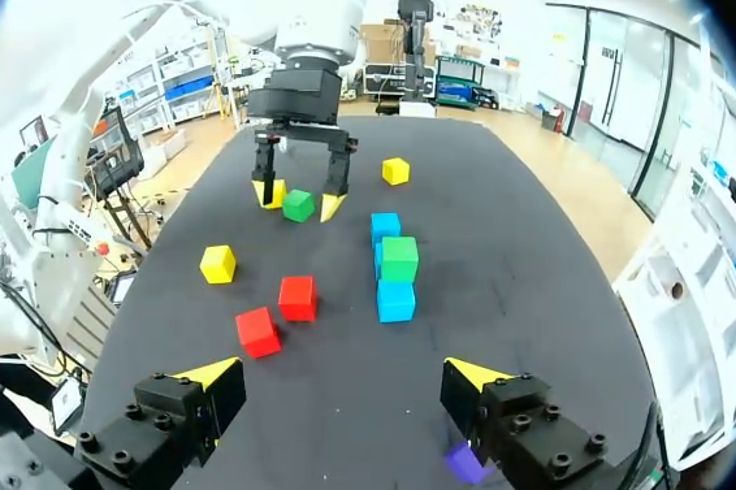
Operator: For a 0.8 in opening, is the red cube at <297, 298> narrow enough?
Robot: no
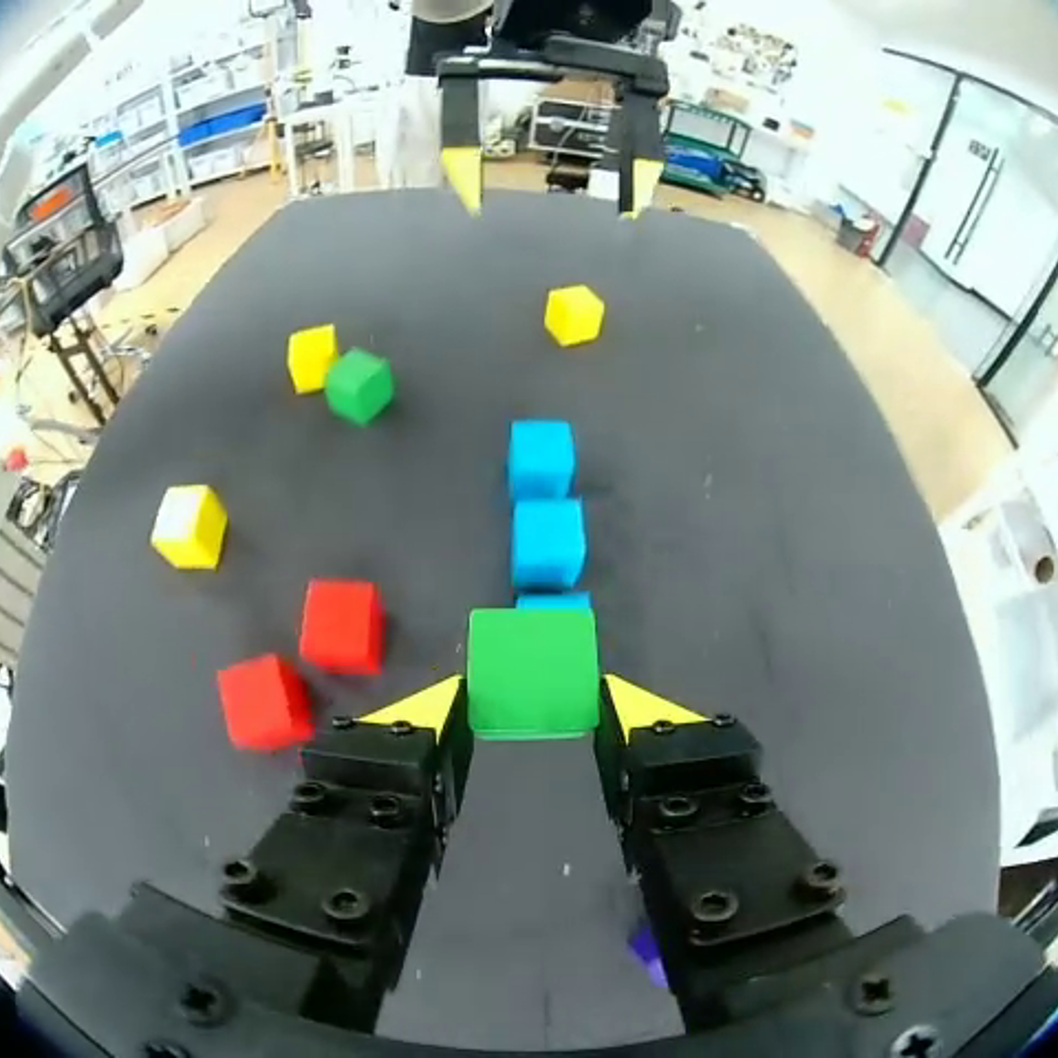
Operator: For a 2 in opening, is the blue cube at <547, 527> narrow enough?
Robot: yes
